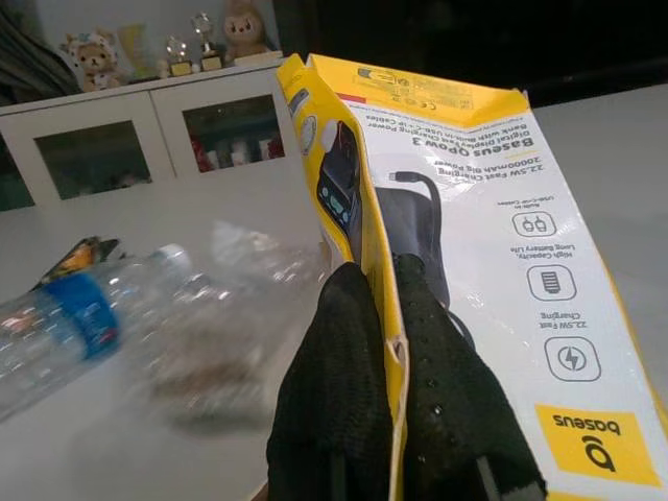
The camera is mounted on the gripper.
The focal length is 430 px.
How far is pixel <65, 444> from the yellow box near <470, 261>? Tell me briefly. A straight line from pixel <65, 444> to the yellow box near <470, 261> would be 7.8 inches long.
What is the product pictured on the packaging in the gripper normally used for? Charging electronic devices
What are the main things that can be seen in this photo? A power bank box held by a black gripper, a clear bottle, crumpled clear plastic, and a white cabinet with trophies and plush toys on top.
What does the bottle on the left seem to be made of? Clear plastic
